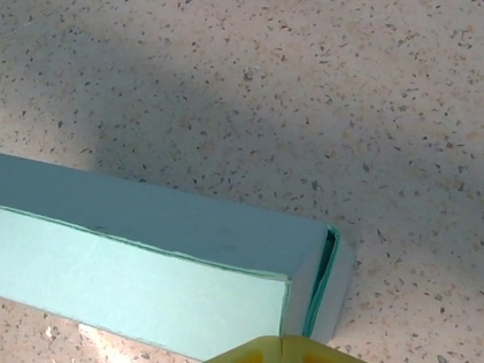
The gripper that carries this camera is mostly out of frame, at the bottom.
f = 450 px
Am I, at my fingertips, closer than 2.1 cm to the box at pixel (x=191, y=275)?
No
